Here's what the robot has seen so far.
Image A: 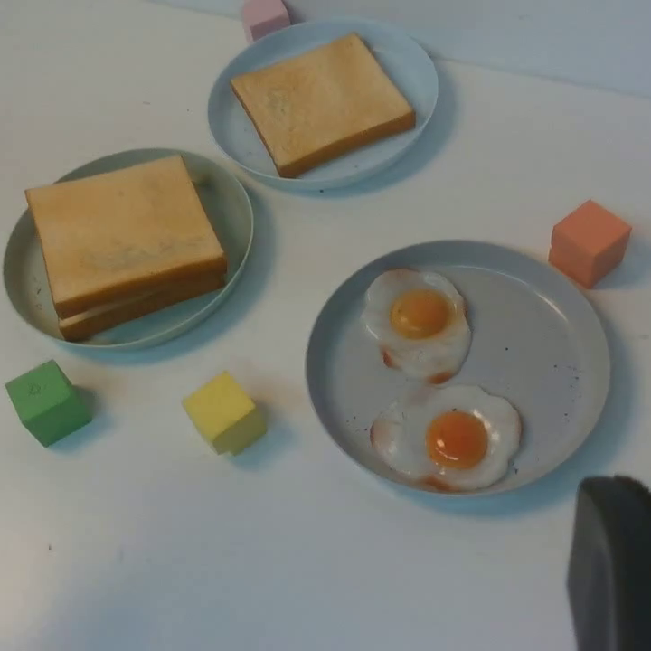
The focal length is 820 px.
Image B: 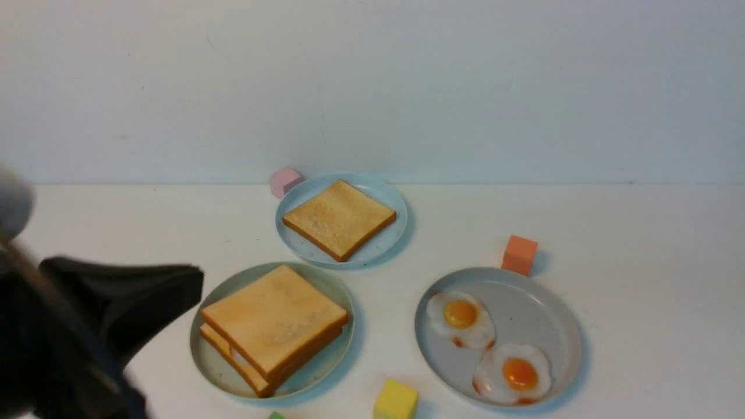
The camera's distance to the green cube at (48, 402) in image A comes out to 519 mm.
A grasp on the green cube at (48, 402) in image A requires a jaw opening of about 38 mm.
